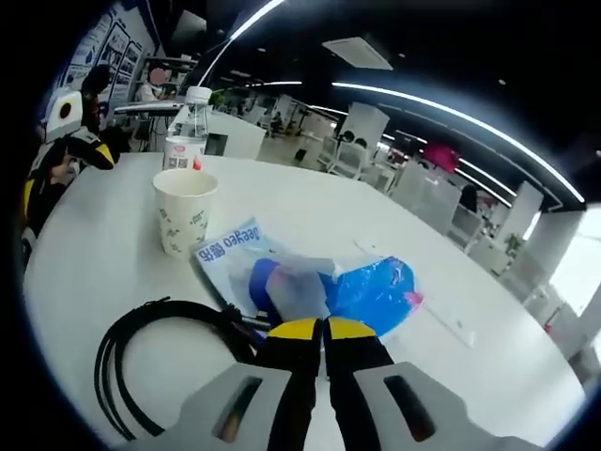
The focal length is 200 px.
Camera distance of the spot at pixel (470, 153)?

roughly 3.53 m

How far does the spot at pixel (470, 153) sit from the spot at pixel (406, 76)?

roughly 2.47 m

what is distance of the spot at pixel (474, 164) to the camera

roughly 3.57 m

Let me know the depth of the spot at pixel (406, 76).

roughly 2.57 m

